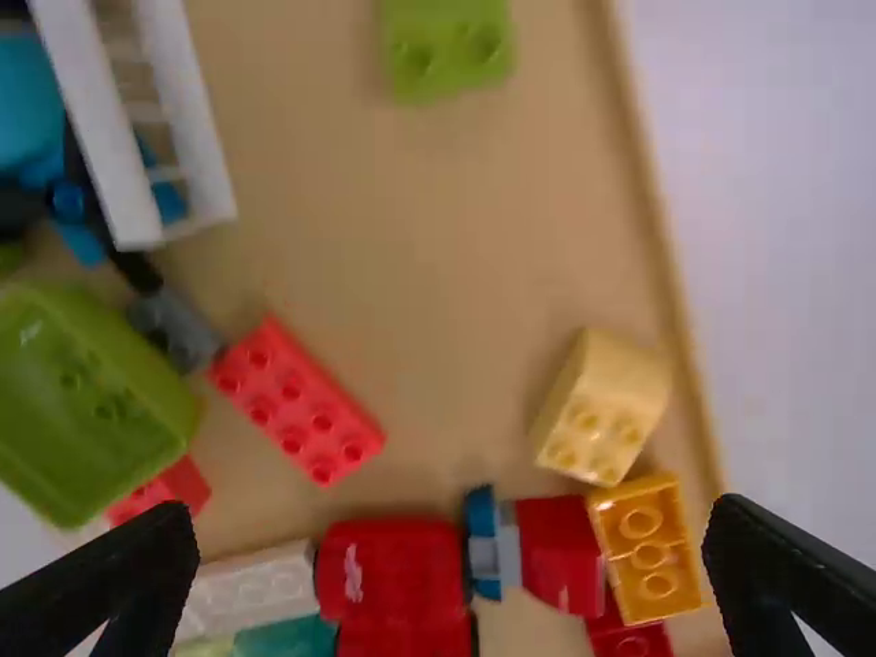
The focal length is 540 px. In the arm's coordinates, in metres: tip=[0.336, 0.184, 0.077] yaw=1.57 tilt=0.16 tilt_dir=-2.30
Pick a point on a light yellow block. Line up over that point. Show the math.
Light yellow block: pixel (601, 408)
Where the gripper would land: (485, 331)
Gap right in the picture: about 0.040 m
Gap up in the picture: about -0.019 m
Picture right, in the arm's axes = (cos(yaw), sin(yaw)) = (cos(1.57), sin(1.57)) = (0.001, 1.000)
Picture up, in the arm's axes = (-sin(yaw), cos(yaw)) = (-1.000, 0.001)
Move = gap right * picture right + gap up * picture up = 0.040 * (0.001, 1.000) + (-0.019) * (-1.000, 0.001) = (0.019, 0.040) m
Target = tip + move = (0.336, 0.184) + (0.019, 0.040) = (0.355, 0.224) m
Distance to move = sqrt(0.019^2 + 0.040^2) = 0.044 m
Lined up already (within 0.02 m)? 0.044 >= 0.02, so no
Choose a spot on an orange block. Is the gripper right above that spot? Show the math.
Orange block: pixel (645, 546)
Where the gripper would land: (485, 331)
Gap right in the picture: about 0.063 m
Gap up in the picture: about -0.081 m
Picture right, in the arm's axes = (cos(yaw), sin(yaw)) = (cos(1.57), sin(1.57)) = (0.001, 1.000)
Picture up, in the arm's axes = (-sin(yaw), cos(yaw)) = (-1.000, 0.001)
Move = gap right * picture right + gap up * picture up = 0.063 * (0.001, 1.000) + (-0.081) * (-1.000, 0.001) = (0.081, 0.063) m
Target = tip + move = (0.336, 0.184) + (0.081, 0.063) = (0.417, 0.247) m
Distance to move = sqrt(0.081^2 + 0.063^2) = 0.103 m
Lined up (within 0.02 m)? 0.103 >= 0.02, so no
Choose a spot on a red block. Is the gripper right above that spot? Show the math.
Red block: pixel (297, 400)
Where the gripper would land: (485, 331)
Gap right in the picture: about -0.066 m
Gap up in the picture: about -0.024 m
Picture right, in the arm's axes = (cos(yaw), sin(yaw)) = (cos(1.57), sin(1.57)) = (0.001, 1.000)
Picture up, in the arm's axes = (-sin(yaw), cos(yaw)) = (-1.000, 0.001)
Move = gap right * picture right + gap up * picture up = -0.066 * (0.001, 1.000) + (-0.024) * (-1.000, 0.001) = (0.024, -0.066) m
Target = tip + move = (0.336, 0.184) + (0.024, -0.066) = (0.360, 0.118) m
Distance to move = sqrt(0.024^2 + (-0.066)^2) = 0.070 m
Lined up (within 0.02 m)? 0.070 >= 0.02, so no
